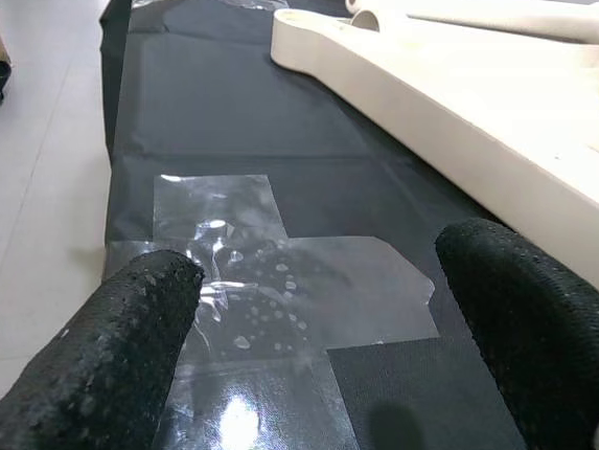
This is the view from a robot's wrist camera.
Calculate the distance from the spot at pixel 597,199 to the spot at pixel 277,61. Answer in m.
Around 0.266 m

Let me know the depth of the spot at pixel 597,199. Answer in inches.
Around 7.6 in

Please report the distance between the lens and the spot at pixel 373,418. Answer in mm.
Around 139 mm

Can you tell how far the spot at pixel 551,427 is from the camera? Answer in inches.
Around 2.6 in

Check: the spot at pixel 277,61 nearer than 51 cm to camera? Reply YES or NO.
YES

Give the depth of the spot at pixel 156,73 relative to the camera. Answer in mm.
Around 322 mm

